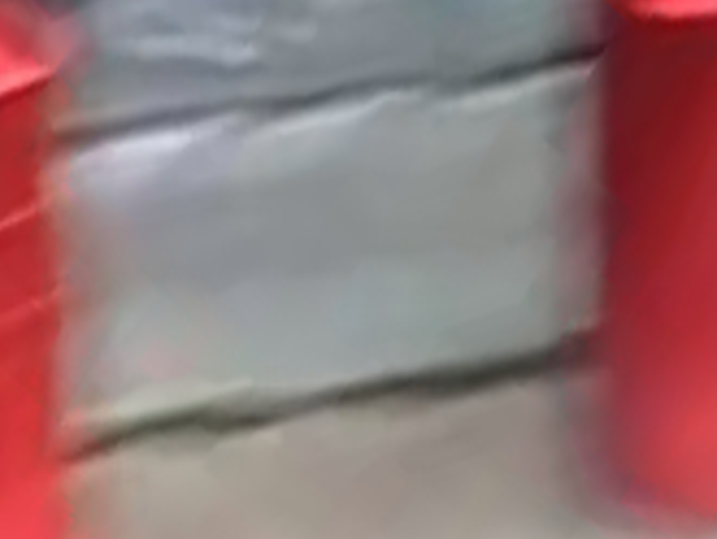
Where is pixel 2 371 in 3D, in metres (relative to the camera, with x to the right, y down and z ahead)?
(-0.100, 0.029, 0.676)

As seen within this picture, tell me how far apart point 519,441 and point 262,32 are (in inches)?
21.04

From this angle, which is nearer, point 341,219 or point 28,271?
point 28,271

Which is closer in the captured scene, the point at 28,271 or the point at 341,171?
the point at 28,271

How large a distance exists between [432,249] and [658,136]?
325mm

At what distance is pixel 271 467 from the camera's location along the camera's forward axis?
2.631 feet

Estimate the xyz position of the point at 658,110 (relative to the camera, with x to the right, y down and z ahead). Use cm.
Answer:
(8.7, -4.6, 71.4)

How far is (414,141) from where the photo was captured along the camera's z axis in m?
1.035

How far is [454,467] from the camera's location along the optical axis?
0.786m

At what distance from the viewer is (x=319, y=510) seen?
796 mm

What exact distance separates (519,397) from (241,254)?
0.337 metres

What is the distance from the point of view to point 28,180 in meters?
0.644

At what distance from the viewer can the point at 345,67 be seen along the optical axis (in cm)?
124.5

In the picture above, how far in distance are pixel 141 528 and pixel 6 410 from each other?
2.35 inches

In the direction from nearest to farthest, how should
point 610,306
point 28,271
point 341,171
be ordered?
1. point 28,271
2. point 610,306
3. point 341,171

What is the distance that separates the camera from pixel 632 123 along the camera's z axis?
730 millimetres

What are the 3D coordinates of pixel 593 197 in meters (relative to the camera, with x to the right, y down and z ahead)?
(0.074, -0.022, 0.773)

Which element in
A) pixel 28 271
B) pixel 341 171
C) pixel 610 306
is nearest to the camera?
pixel 28 271

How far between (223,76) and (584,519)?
2.020ft

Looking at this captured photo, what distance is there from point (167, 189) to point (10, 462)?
16.88 inches

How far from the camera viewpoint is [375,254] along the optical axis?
3.478 feet

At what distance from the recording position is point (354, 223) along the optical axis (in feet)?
3.456
